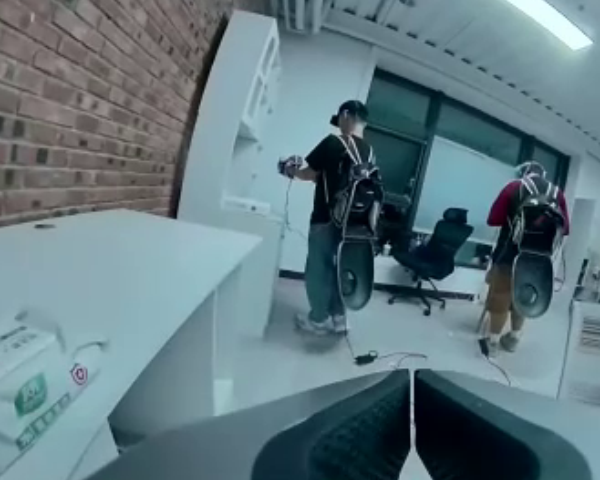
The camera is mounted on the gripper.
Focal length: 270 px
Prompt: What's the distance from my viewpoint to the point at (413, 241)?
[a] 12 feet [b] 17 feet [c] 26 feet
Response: [a] 12 feet

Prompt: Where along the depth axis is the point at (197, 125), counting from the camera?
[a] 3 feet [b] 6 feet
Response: [b] 6 feet

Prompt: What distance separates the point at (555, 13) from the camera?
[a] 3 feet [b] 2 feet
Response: [a] 3 feet

